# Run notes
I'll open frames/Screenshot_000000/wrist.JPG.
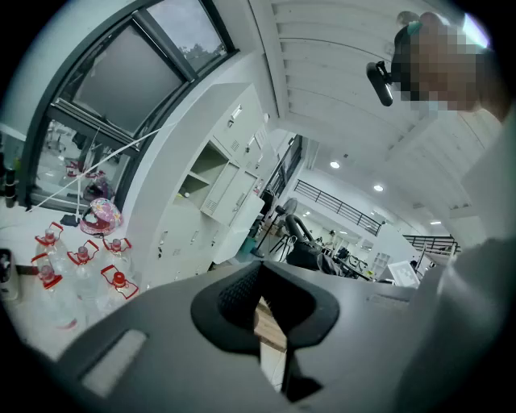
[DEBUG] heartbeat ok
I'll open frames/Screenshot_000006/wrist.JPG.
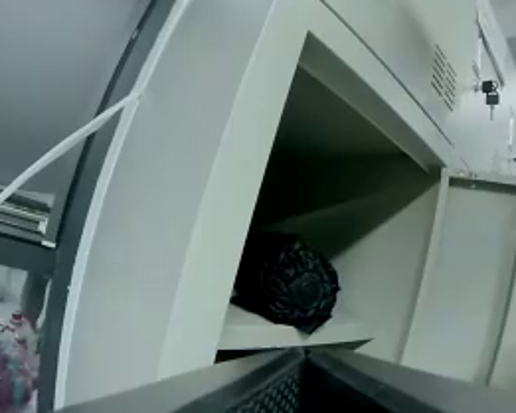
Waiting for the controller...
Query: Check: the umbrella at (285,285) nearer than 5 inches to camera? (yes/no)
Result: no
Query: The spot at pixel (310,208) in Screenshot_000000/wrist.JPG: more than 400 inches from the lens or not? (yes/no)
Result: no
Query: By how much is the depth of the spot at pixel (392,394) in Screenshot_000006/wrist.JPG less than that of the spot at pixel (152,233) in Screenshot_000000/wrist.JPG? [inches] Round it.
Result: 18 inches
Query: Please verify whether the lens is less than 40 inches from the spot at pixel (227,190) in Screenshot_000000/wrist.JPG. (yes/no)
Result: yes
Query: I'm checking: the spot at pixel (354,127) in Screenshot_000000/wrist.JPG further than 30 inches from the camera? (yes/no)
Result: yes
